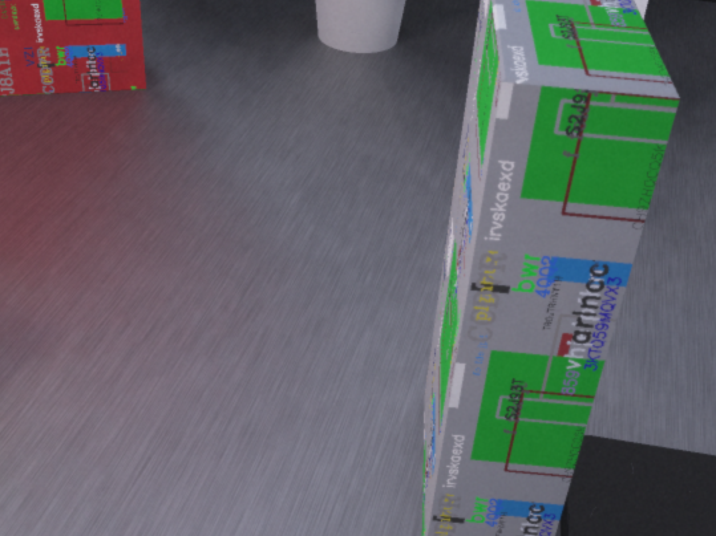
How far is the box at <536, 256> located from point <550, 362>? 37 mm
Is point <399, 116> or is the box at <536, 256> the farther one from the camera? point <399, 116>
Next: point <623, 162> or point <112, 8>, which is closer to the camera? point <623, 162>
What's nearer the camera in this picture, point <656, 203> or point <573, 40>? point <573, 40>
